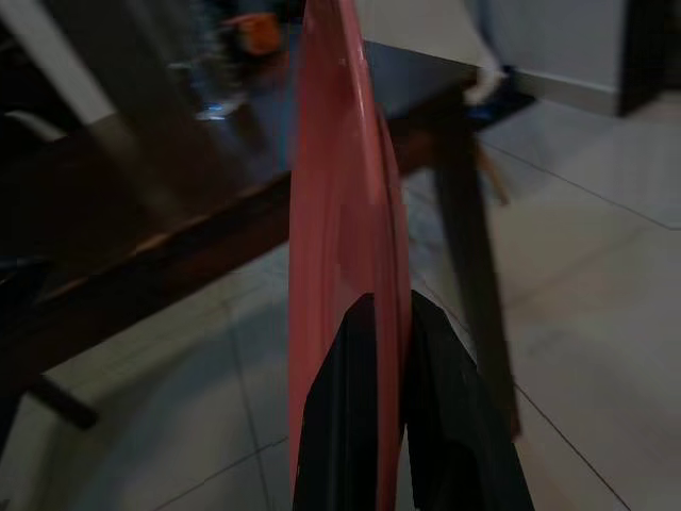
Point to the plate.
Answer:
(343, 234)

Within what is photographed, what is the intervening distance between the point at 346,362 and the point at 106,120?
0.86m

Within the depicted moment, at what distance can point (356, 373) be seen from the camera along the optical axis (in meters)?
0.07

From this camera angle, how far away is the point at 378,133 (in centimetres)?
7.5

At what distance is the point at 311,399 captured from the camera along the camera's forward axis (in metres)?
0.07

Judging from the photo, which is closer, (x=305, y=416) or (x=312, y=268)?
(x=305, y=416)

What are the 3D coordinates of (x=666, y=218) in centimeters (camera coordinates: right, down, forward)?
(82.5, -8.7, 106.4)

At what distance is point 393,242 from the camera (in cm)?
7.3

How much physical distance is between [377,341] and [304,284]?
14.0 centimetres

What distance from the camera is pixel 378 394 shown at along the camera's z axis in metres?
0.07

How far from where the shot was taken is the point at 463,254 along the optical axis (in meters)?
0.49

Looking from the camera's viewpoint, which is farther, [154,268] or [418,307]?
[154,268]

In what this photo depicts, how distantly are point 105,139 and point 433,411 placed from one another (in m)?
0.76

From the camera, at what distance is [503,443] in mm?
64

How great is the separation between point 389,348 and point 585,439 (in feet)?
2.90

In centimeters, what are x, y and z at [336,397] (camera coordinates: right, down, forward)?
(0.0, 2.3, 6.8)

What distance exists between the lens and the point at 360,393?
0.224 ft

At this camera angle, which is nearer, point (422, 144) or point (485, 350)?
point (422, 144)
